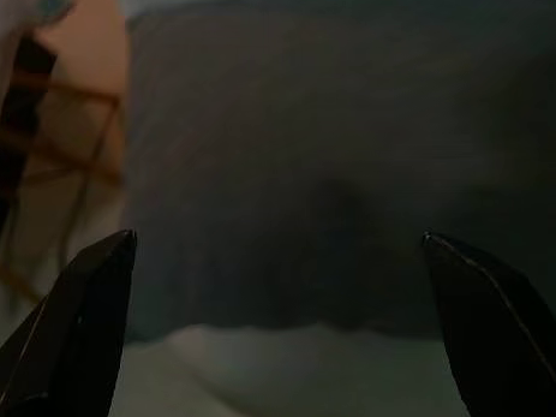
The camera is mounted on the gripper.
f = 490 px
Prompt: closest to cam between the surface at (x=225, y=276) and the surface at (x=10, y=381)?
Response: The surface at (x=10, y=381).

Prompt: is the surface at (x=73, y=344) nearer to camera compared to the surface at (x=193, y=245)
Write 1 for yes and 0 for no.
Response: 1

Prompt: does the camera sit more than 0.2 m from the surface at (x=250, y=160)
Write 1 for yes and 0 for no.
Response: 1

